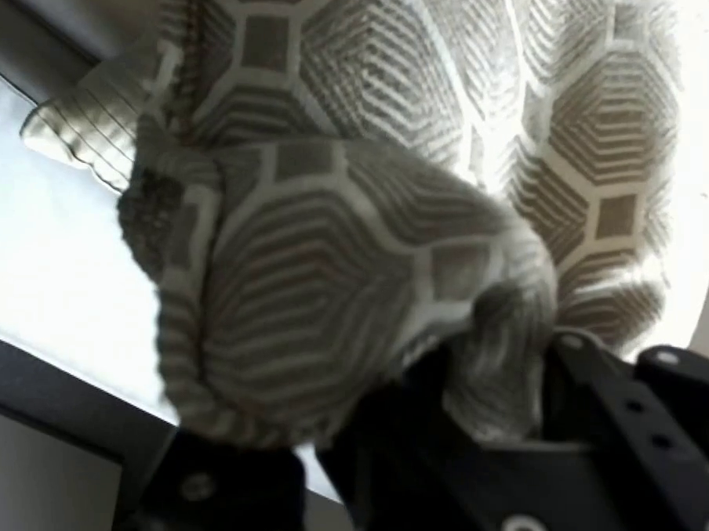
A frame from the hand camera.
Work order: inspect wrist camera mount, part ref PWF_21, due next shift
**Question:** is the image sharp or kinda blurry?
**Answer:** kinda blurry

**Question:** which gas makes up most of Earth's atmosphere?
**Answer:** nitrogen

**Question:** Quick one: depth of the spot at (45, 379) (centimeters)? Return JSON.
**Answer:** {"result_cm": 133.8}

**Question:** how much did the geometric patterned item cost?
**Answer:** can't tell from a photo

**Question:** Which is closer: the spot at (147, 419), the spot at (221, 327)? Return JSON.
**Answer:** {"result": "spot at (221, 327)"}

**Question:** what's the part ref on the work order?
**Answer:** The part ref is PWF_21.

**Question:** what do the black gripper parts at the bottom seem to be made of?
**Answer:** They look like black plastic or metal, held with screws.

